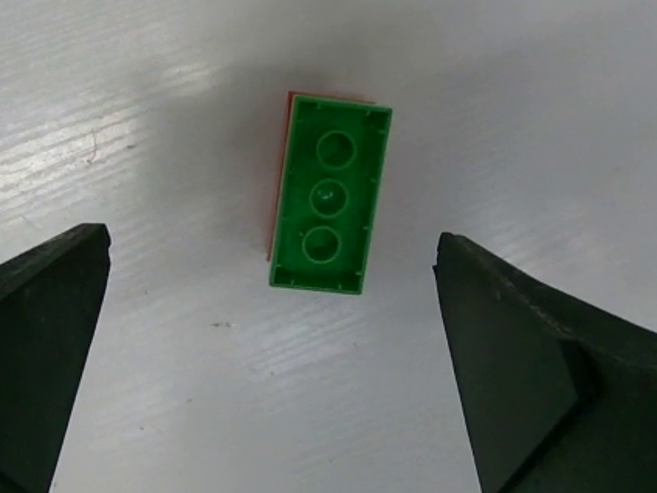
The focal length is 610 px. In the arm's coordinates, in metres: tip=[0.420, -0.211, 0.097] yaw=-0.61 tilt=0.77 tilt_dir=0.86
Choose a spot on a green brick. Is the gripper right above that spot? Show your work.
Green brick: pixel (335, 140)
Spot straight below the gripper: (256, 195)
Error right in the picture ≈ 0.024 m
Error up in the picture ≈ 0.023 m
Picture right, in the arm's axes = (cos(yaw), sin(yaw)) = (cos(-0.61), sin(-0.61)) = (0.820, -0.573)
Picture up, in the arm's axes = (-sin(yaw), cos(yaw)) = (0.573, 0.820)
Move = error right × picture right + error up × picture up = 0.024 × (0.820, -0.573) + 0.023 × (0.573, 0.820) = (0.033, 0.005) m
Goal = tip + move = (0.420, -0.211) + (0.033, 0.005) = (0.453, -0.206) m
Distance to move = √(0.033² + 0.005²) = 0.033 m
Lined up (within 0.02 m)? 0.033 ≥ 0.02, so no
